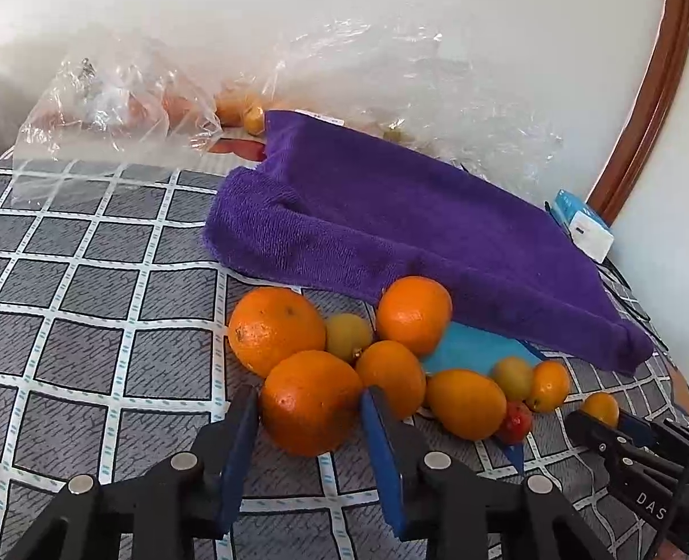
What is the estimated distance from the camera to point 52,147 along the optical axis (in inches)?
7.29

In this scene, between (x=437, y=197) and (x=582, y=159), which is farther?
(x=582, y=159)

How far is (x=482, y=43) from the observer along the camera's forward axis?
1.334 ft

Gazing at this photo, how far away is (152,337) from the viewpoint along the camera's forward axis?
5.28 inches

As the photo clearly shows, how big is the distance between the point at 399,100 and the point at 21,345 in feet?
1.507

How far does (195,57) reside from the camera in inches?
14.13

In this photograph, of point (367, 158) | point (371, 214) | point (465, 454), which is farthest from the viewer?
point (367, 158)

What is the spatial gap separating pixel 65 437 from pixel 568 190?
0.812m

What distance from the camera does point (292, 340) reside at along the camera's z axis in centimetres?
13.4

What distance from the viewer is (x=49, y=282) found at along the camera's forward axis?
132 millimetres

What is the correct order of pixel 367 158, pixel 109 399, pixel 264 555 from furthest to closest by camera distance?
pixel 367 158, pixel 109 399, pixel 264 555

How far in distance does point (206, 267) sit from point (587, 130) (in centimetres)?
72.0

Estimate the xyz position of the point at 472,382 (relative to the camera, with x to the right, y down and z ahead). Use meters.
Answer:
(0.060, 0.046, 0.151)

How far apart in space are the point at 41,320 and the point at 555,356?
0.331 meters

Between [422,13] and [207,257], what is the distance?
447 mm

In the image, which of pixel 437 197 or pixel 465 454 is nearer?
pixel 465 454

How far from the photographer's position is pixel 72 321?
12.4 cm

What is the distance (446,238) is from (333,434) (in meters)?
0.226

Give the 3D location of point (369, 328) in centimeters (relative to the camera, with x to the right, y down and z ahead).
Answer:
(1.2, 2.2, 16.3)

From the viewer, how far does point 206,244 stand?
0.173 m

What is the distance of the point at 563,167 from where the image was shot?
0.572 meters

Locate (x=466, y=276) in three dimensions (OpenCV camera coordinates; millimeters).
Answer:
(72, -3, 199)
